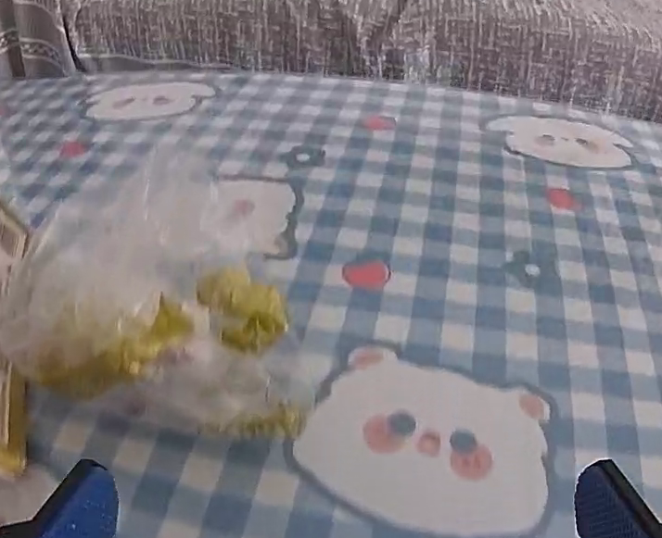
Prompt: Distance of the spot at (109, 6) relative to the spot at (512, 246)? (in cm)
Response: 96.8 cm

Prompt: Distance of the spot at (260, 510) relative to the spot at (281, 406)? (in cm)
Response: 4.4 cm

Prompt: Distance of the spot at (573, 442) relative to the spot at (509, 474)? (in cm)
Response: 3.2 cm

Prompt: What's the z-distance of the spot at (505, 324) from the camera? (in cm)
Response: 25.7 cm

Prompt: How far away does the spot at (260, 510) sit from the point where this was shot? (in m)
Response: 0.190 m

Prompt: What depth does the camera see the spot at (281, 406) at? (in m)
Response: 0.181 m

